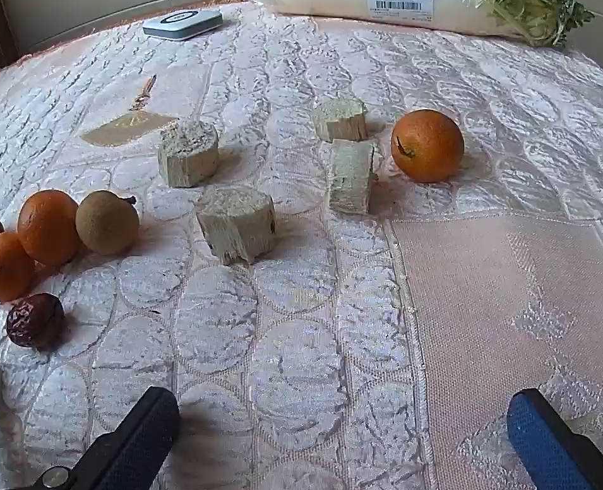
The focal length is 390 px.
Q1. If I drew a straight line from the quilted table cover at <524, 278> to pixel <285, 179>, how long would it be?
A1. 4.4 inches.

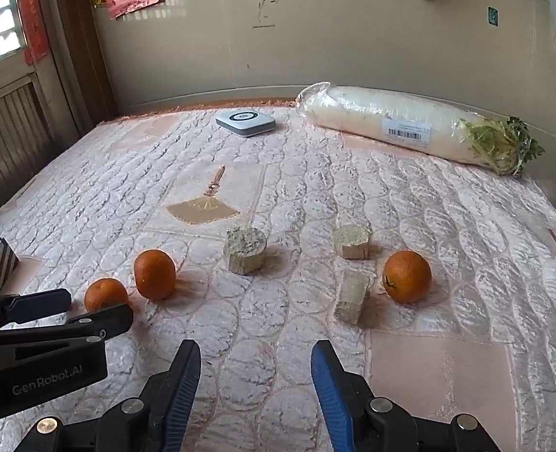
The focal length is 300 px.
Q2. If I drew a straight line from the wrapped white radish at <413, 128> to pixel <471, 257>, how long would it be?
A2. 7.2 inches.

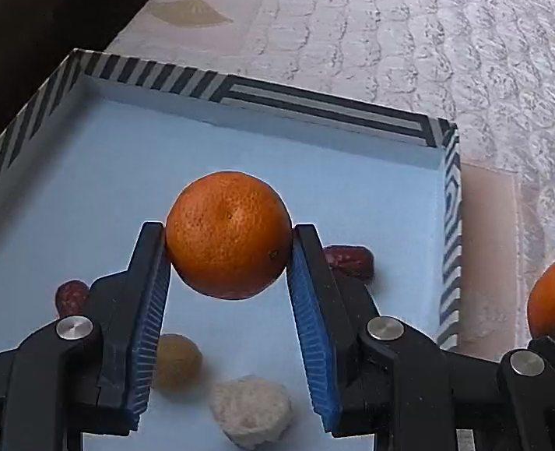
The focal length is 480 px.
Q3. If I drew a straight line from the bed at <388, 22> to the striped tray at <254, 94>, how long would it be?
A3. 6.7 inches.

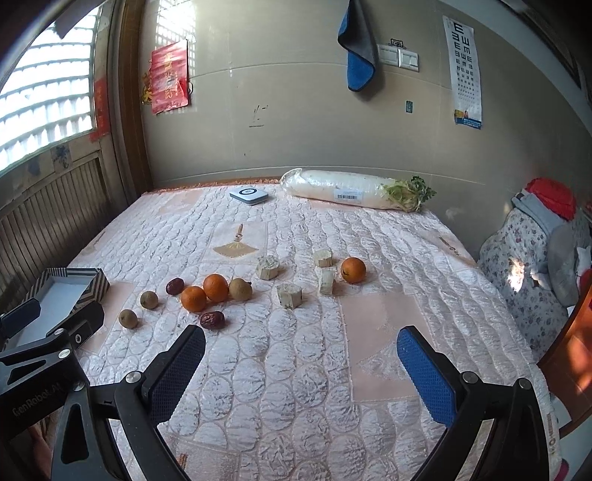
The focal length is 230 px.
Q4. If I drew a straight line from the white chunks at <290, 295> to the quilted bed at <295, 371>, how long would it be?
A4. 3.4 inches.

